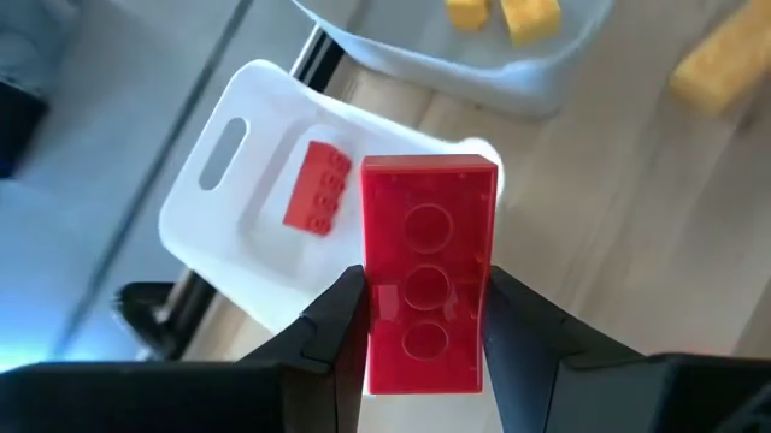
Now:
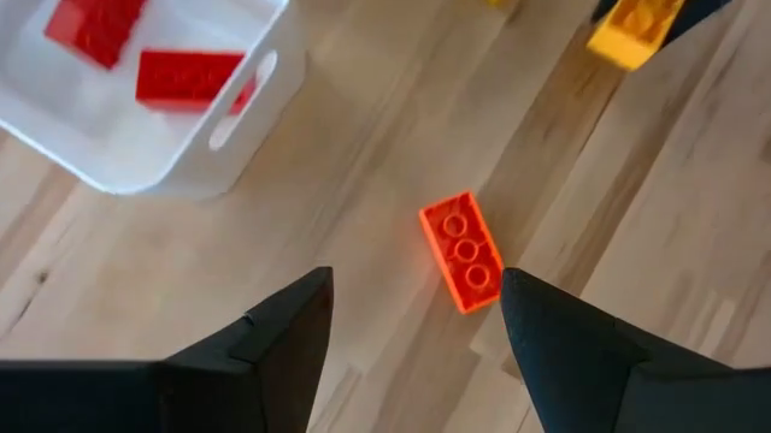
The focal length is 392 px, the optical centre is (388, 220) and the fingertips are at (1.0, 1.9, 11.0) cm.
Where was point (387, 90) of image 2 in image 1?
[592, 227]
